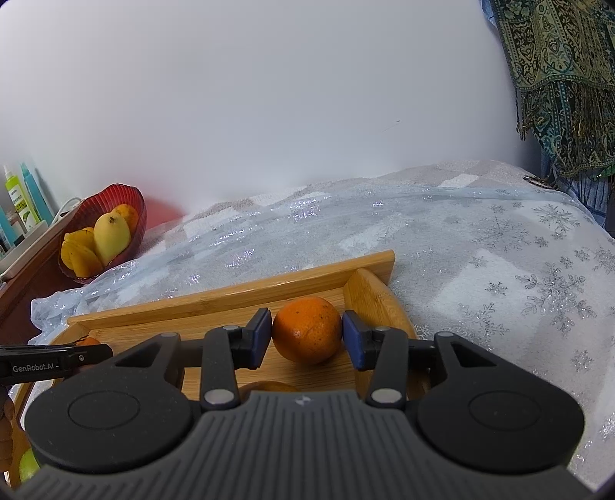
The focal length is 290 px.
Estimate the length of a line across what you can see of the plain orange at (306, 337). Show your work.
Real size ≈ 3.7 cm
Endpoints: (306, 296), (306, 366)
Apparent size = 366 − 296 = 70 px
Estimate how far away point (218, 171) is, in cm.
51.3
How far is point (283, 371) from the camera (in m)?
0.166
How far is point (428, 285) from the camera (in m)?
0.203
